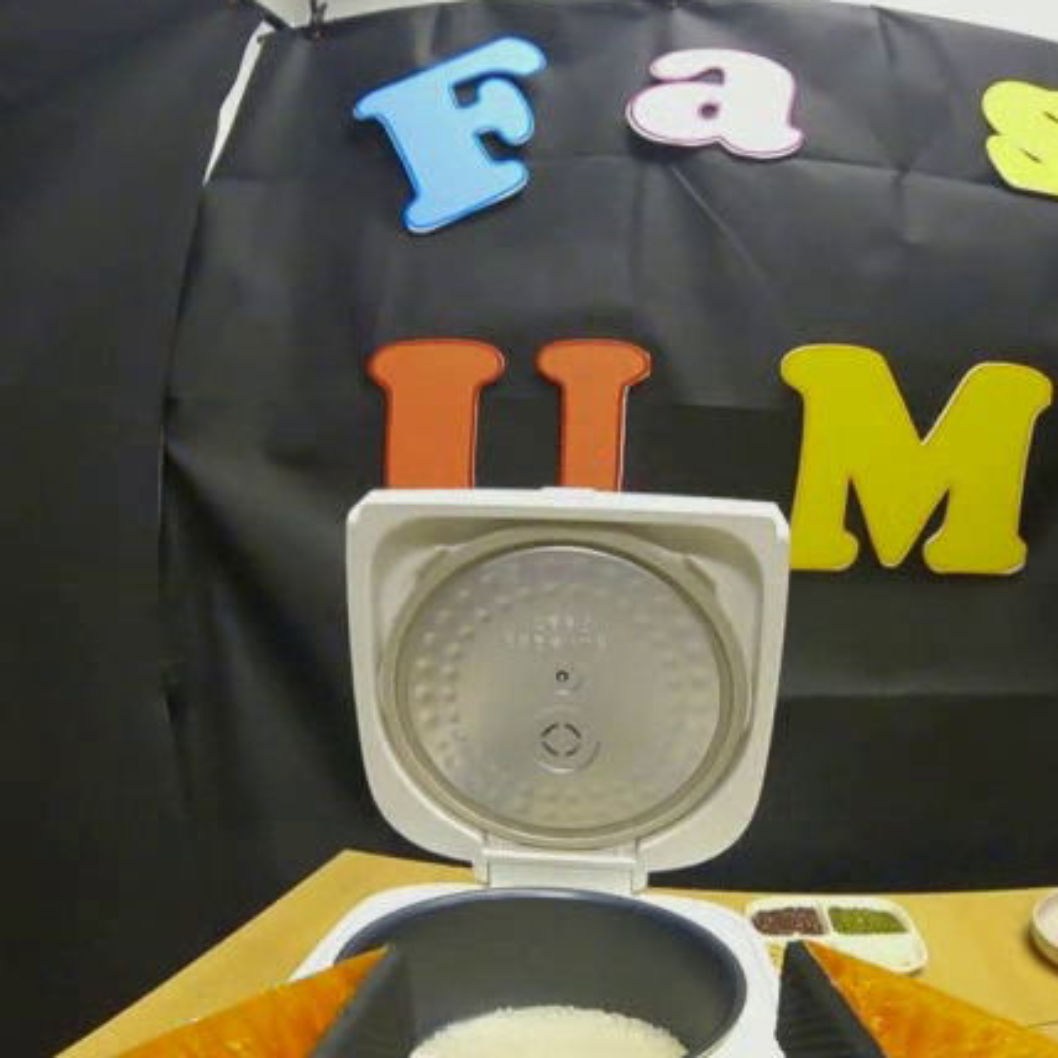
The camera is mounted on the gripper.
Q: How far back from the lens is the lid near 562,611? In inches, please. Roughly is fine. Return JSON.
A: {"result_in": 15}
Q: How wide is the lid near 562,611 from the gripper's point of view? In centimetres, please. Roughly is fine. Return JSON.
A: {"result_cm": 21}
